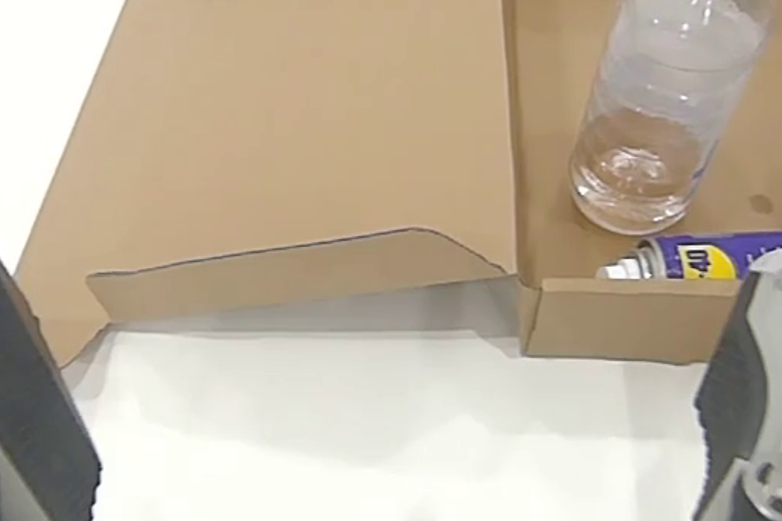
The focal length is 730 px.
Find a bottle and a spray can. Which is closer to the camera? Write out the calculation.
Bottle: pixel (692, 23), depth ≈ 28.2 cm
Spray can: pixel (671, 253), depth ≈ 33.4 cm
Compare the depths: 28.2 < 33.4
Closer to the camera: bottle
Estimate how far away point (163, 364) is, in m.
0.367
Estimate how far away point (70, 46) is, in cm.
51.2
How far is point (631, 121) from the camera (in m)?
0.324
